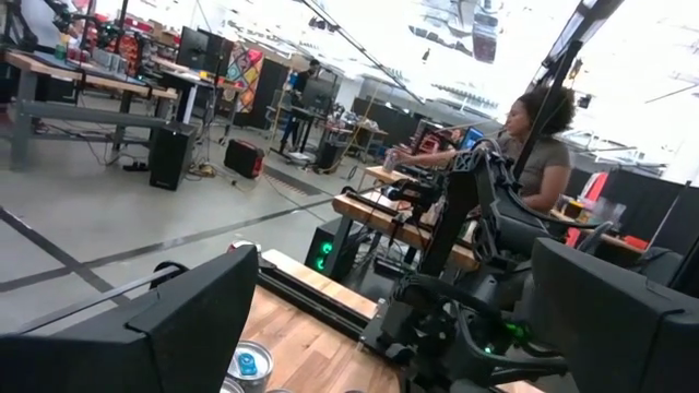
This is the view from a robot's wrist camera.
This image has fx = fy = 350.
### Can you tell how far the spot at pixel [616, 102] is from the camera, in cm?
Close to 464.5 centimetres.

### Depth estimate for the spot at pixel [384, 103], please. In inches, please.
Around 223.1 inches.

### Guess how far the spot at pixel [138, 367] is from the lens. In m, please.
0.057 metres.

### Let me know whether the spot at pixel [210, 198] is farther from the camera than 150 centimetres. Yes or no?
yes

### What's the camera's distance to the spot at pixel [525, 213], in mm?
431 millimetres.

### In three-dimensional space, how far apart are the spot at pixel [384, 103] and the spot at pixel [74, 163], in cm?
Close to 411.5 centimetres.

